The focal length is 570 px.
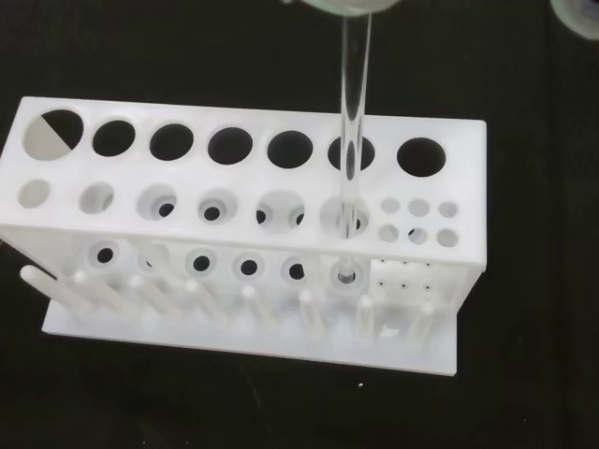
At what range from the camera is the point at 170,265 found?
0.993 feet

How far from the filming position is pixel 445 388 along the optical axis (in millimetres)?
304

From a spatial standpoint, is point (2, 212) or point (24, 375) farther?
point (24, 375)

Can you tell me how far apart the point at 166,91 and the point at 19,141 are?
132mm

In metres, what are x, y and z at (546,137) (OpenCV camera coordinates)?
(0.152, -0.055, 0.359)

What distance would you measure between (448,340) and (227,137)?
16.0 centimetres

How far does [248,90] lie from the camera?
0.391 m

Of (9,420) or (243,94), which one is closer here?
(9,420)

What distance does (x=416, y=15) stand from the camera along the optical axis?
1.330ft

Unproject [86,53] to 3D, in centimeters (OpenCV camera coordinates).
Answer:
(-15.5, -12.4, 41.4)

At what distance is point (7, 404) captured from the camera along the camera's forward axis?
31.9 centimetres

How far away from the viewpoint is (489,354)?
30.9cm

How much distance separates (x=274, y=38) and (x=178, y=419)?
10.27 inches

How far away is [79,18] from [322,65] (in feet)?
0.615

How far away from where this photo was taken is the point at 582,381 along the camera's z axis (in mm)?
300

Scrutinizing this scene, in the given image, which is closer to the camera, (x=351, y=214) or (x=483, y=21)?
(x=351, y=214)

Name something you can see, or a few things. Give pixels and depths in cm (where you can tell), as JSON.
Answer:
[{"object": "thin clear glass rod", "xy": [352, 140]}, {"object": "white test tube rack", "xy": [246, 246], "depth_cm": 25.4}]

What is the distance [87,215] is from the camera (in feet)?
0.863
